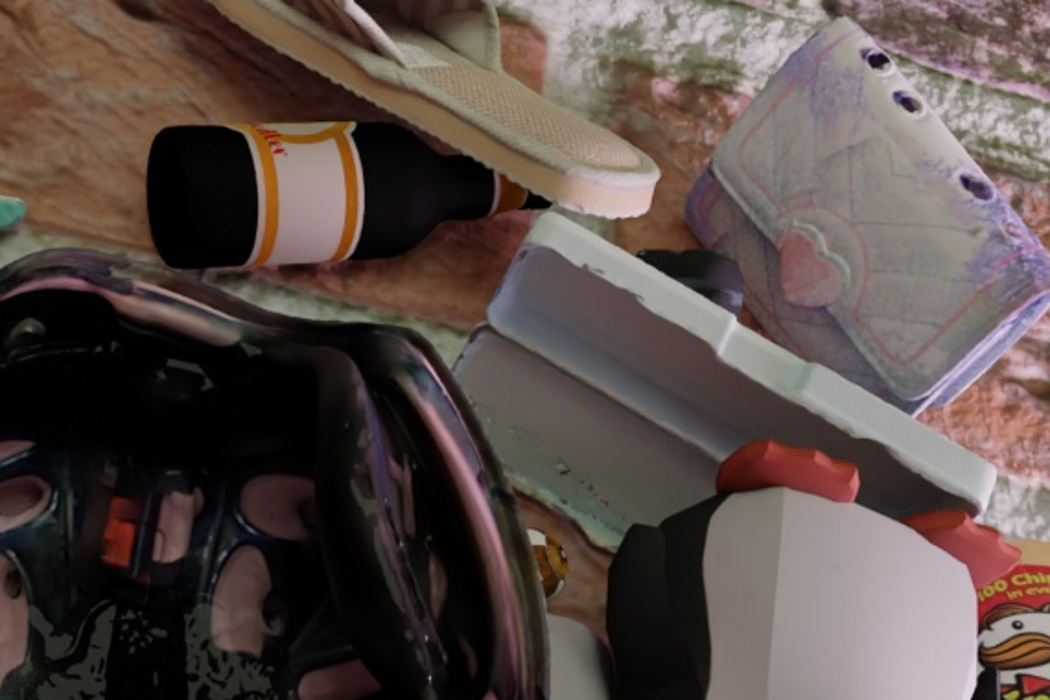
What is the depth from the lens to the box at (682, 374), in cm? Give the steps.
Edge pixels: (520, 244), (980, 511)
Actual size across the view: about 21.0 cm
Apparent size = sqrt((980 - 520)^2 + (511 - 244)^2) = 532 px
Focal length: about 1690 px
Distance from the camera = focal length * actual size / apparent size = 1690 * 21.0 / 532 = 66.7 cm
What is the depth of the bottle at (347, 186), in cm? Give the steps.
Edge pixels: (147, 212), (552, 204)
Actual size across the view: about 17.6 cm
Apparent size = sqrt((552 - 147)^2 + (212 - 204)^2) = 405 px
Distance from the camera = focal length * actual size / apparent size = 1690 * 17.6 / 405 = 73.4 cm
